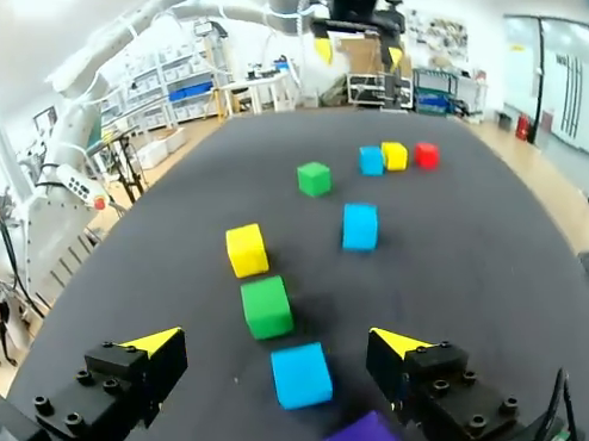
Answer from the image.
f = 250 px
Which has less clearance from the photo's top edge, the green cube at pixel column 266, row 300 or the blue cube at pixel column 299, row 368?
the green cube
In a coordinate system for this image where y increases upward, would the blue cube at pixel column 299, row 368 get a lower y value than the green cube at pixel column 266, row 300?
yes
